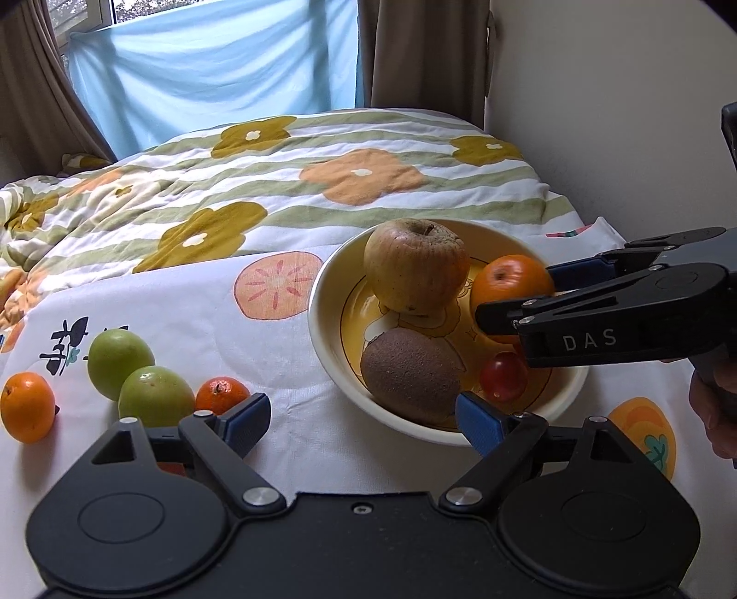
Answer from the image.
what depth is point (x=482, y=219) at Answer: ~64.3 cm
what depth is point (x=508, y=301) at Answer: ~17.1 cm
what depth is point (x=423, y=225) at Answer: ~23.0 cm
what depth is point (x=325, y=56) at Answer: ~112.5 cm
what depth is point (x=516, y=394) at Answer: ~19.1 cm
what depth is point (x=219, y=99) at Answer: ~115.7 cm
